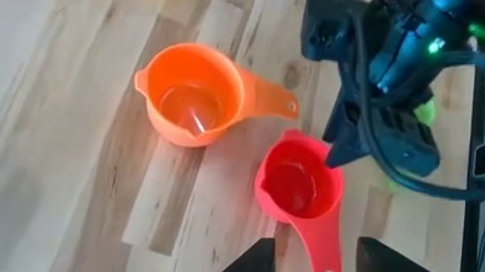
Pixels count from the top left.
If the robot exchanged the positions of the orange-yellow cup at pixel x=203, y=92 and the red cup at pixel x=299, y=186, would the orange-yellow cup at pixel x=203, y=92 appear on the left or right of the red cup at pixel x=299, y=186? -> Right
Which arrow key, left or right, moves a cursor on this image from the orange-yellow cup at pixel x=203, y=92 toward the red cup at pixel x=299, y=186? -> Right
